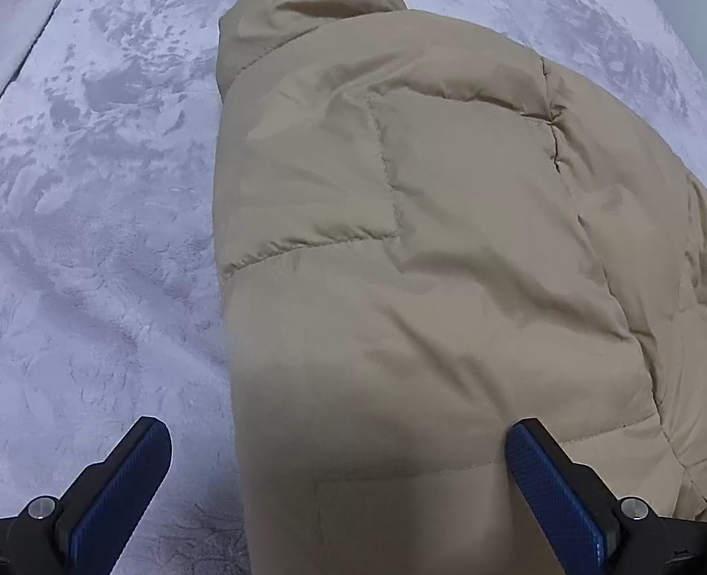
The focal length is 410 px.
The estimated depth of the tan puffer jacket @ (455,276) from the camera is 0.120 m.
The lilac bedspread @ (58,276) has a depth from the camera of 0.203 m.
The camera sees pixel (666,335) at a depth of 0.132 m.
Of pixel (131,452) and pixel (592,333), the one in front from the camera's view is pixel (131,452).
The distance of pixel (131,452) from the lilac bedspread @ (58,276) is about 0.180 m.
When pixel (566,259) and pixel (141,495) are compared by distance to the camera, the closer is pixel (141,495).
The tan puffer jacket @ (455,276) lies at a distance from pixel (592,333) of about 0.056 m.
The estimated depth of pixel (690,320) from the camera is 0.143 m.
